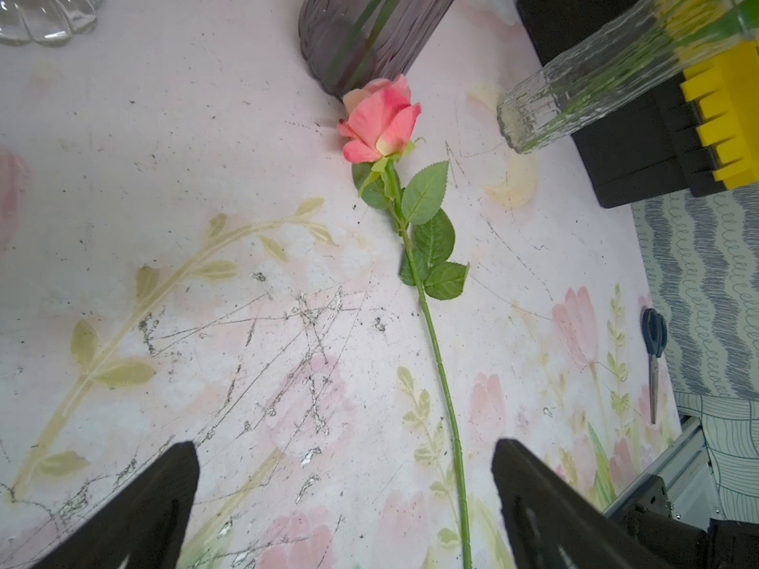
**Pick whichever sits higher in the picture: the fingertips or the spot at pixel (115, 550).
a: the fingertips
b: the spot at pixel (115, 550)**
a

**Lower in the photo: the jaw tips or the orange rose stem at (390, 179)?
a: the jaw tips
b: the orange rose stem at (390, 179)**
a

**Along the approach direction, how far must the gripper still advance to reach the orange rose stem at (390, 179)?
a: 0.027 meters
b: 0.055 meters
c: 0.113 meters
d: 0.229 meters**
d

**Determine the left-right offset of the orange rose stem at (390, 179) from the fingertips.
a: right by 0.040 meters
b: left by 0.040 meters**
a

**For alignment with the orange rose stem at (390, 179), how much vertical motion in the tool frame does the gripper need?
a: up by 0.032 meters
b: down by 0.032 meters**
a

